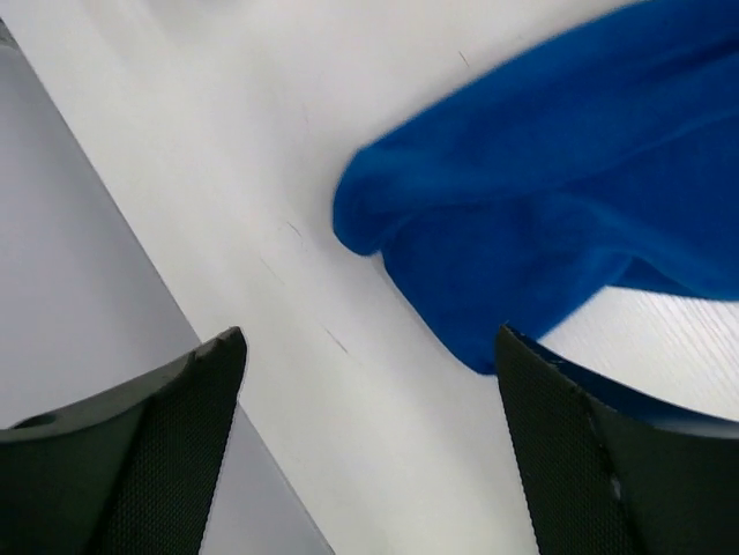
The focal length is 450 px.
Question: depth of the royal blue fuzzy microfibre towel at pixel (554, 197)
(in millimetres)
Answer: About 261 millimetres.

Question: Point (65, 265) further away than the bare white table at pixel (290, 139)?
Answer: Yep.

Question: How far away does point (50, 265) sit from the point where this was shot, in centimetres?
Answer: The depth is 39.3 centimetres.

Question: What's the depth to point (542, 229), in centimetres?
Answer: About 26.7 centimetres from the camera.

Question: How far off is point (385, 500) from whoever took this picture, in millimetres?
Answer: Looks like 366 millimetres.

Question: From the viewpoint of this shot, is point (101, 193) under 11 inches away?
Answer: Nope.

